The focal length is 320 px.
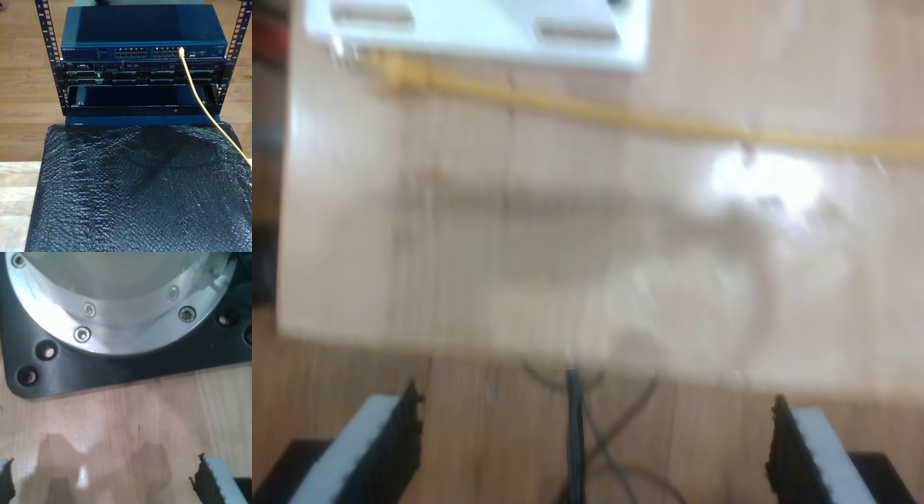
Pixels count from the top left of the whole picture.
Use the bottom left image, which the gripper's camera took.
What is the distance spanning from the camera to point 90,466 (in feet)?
0.560

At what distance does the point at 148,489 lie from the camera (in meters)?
0.168

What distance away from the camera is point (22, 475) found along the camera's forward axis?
17.1 cm

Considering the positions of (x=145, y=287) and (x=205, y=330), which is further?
(x=205, y=330)

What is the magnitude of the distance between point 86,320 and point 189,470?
0.094m

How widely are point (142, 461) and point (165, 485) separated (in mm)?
17

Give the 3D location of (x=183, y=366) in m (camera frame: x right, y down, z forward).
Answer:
(0.030, -0.006, 0.170)

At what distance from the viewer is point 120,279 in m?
0.121

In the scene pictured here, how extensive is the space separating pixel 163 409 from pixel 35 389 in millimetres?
70

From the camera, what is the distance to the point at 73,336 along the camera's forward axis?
0.164 metres

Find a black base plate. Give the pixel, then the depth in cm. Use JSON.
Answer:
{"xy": [117, 370], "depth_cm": 17.1}

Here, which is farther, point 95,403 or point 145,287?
point 95,403

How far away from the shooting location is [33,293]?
166mm

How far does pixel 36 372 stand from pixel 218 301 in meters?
0.102

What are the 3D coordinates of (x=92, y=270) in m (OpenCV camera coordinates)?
(-0.012, -0.039, 0.116)

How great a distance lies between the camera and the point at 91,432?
0.567 ft

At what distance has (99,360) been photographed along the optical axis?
0.172 metres
